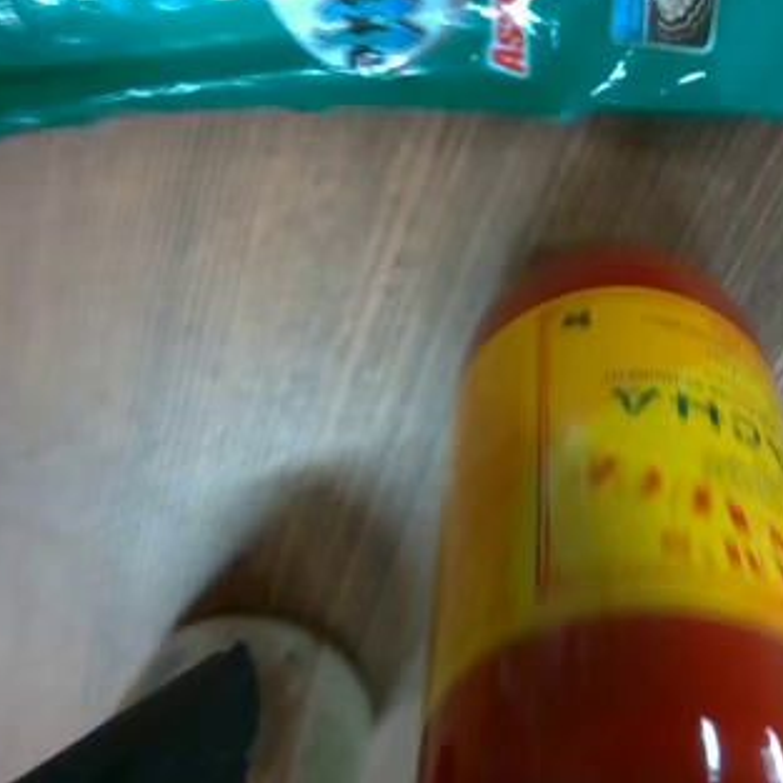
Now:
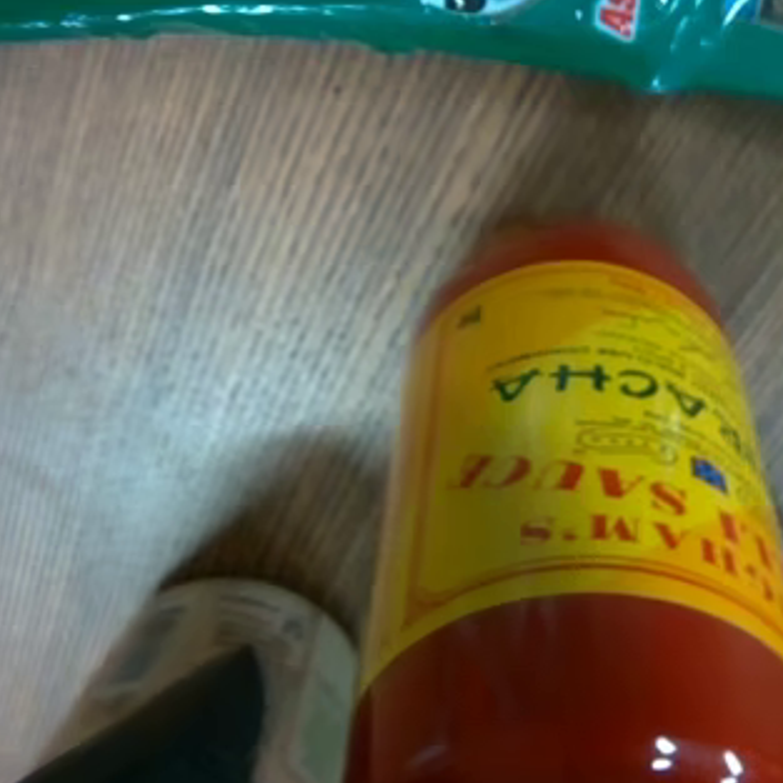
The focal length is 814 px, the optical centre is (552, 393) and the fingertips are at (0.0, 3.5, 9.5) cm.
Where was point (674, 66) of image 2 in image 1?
[574, 95]
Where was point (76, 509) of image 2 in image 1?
[91, 561]
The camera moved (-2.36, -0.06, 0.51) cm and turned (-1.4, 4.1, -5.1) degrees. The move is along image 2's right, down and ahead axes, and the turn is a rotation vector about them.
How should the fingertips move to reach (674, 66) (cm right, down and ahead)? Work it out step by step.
Same point in image 1: (574, 95)
Lens distortion: small
With the camera's turn undone = (574, 95) rotated by (1.4, -4.1, 5.1) degrees = (543, 73)
Parallax in x = 543 - 674 = -131 px
Pixels from centre = 543 - 552 = -9 px
Depth = (focal length × move right - pixels from centre × move ahead) / parallax = (814 × (-2.36) - (-9) × 0.51) / (-131) = (-1921.04 - (-4.59)) / (-131) = -1916.45 / (-131) = 14.6 cm
Right of the camera = (x - centre x) × depth / focal length = (674 - 552) × 14.6 / 814 = 2.2 cm
Down from the camera = (y - centre y) × depth / focal length = (66 - 393) × 14.6 / 814 = -5.9 cm
From the fingertips = (right, down, depth) - fingertips = (2.2, -5.9, 14.6) - (0.0, 3.5, 9.5) = (2.2, -9.4, 5.1) cm
Would closing now pinch that exact spot? no
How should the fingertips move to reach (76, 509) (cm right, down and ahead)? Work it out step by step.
Same point in image 1: (91, 561)
Lens distortion: small
With the camera's turn undone = (91, 561) rotated by (1.4, -4.1, 5.1) degrees = (0, 502)
Parallax in x = 0 - 76 = -76 px
Pixels from centre = 0 - 552 = -552 px
Depth = (focal length × move right - pixels from centre × move ahead) / parallax = (814 × (-2.36) - (-552) × 0.51) / (-76) = (-1921.04 - (-281.52)) / (-76) = -1639.52 / (-76) = 21.6 cm
Right of the camera ≈ -12.8 cm
Down from the camera ≈ 3.1 cm
From the fingertips = (right, down, depth) - fingertips = (-12.8, 3.1, 21.6) - (0.0, 3.5, 9.5) = (-12.8, -0.4, 12.1) cm
Would closing now pinch that exact spot? no
